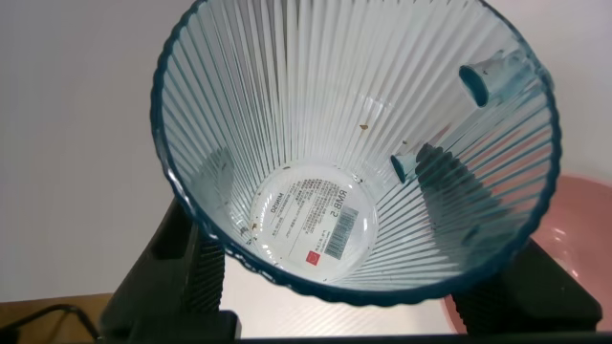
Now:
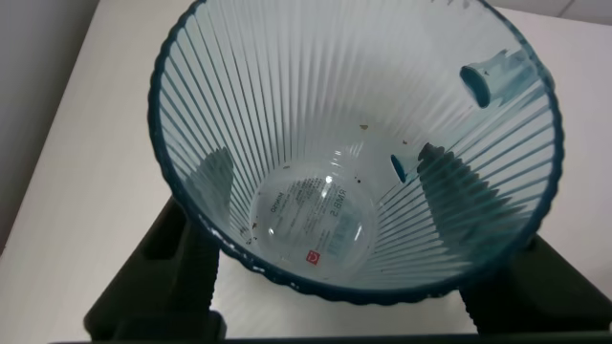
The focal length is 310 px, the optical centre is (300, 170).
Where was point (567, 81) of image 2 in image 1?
[548, 42]
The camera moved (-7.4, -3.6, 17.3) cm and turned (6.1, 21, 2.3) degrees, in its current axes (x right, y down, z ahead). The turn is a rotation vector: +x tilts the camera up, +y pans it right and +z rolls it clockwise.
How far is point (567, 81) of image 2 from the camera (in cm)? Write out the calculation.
In image 1: (548, 42)
Lens distortion: small
Without the rotation = (548, 42) rotated by (-6.1, -21, -2.3) degrees = (391, 92)
Parallax in x = 391 - 567 = -176 px
Pixels from centre = 391 - 300 = 91 px
Depth = (focal length · move right - pixels from centre · move ahead) / parallax = (310 · (-7.4) - 91 · 17.3) / (-176) = (-2294 - 1574.3) / (-176) = -3868.3 / (-176) = 22.0 cm
